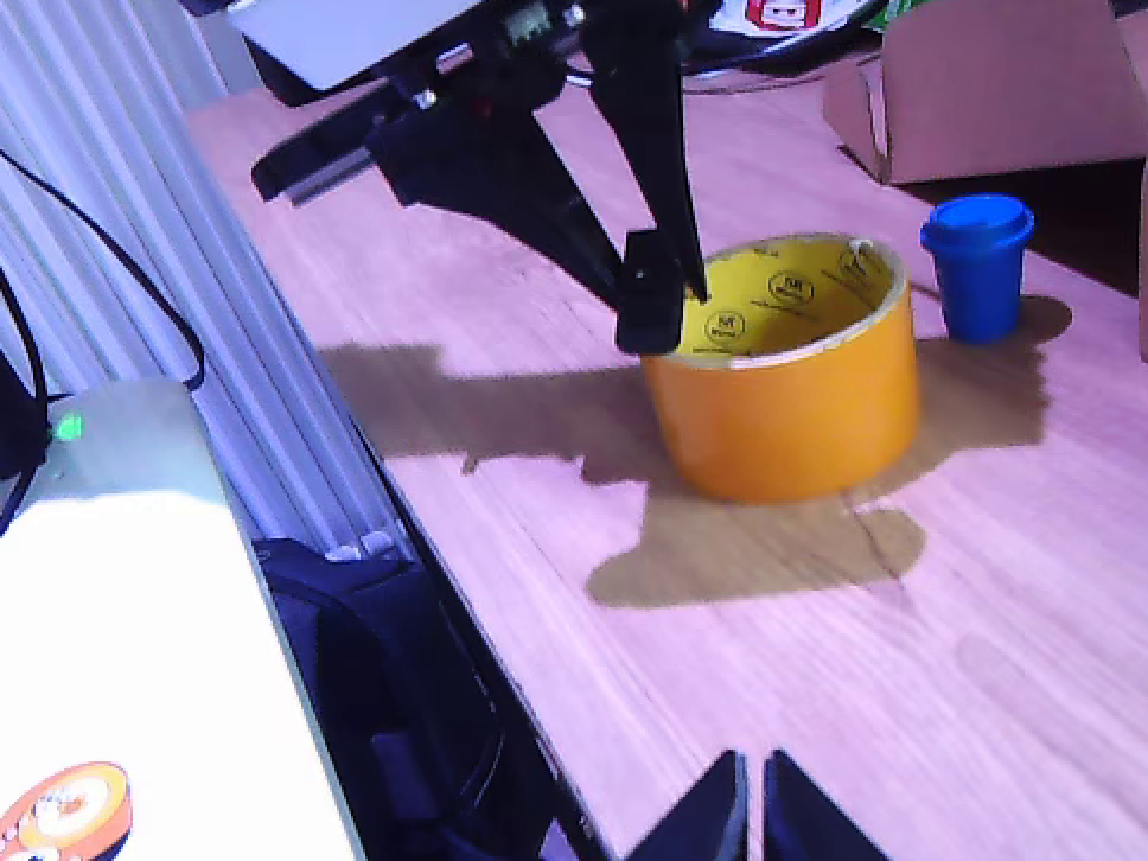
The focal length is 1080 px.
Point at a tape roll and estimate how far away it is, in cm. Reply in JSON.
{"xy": [781, 366], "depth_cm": 29.8}
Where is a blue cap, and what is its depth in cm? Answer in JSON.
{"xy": [983, 266], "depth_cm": 35.6}
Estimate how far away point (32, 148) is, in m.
0.91
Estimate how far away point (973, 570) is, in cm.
29.1
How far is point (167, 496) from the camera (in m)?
0.42
